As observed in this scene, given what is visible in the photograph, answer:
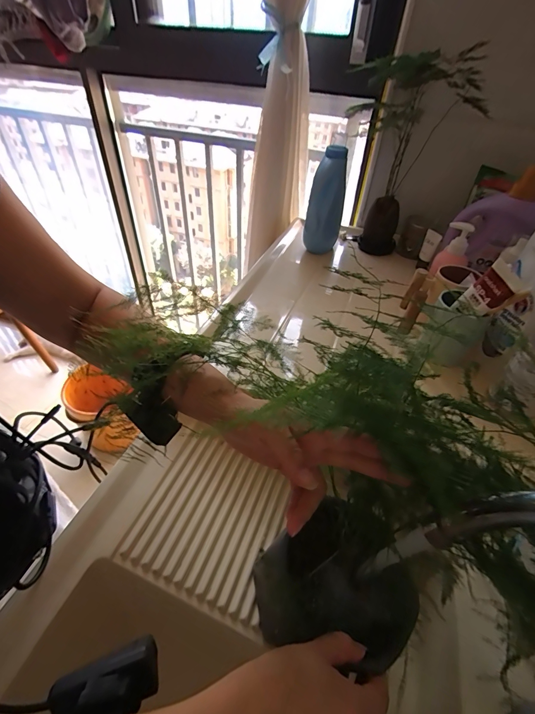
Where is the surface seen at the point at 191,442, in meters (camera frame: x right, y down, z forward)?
(-0.113, 0.126, 0.488)

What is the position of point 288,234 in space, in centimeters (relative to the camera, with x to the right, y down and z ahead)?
(6.5, -37.3, 100.3)

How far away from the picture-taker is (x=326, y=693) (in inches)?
9.25

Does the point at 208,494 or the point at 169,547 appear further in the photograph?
the point at 208,494

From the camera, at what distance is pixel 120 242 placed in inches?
60.14

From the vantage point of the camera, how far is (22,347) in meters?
1.688

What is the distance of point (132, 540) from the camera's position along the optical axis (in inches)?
15.60

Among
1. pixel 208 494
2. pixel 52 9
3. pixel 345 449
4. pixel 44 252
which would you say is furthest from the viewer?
pixel 52 9

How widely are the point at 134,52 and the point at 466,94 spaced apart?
94.9 cm

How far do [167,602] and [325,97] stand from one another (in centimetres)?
120.5

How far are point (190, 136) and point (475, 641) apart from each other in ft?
4.630

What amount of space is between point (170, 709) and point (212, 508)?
230 millimetres

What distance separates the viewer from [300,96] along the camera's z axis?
0.796 m

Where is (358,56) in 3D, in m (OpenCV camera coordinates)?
(0.218, -0.718, 0.784)

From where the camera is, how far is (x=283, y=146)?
0.846 metres

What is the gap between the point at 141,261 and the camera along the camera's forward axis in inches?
55.02

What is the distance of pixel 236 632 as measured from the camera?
370 mm

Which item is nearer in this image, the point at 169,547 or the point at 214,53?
the point at 169,547

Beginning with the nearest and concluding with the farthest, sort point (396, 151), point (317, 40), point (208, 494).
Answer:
point (208, 494)
point (396, 151)
point (317, 40)

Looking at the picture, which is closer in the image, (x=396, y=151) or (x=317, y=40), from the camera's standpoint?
(x=396, y=151)

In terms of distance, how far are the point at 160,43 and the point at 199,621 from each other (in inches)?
53.51

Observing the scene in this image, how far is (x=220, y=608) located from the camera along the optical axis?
14.93 inches

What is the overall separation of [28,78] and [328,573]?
1.624m
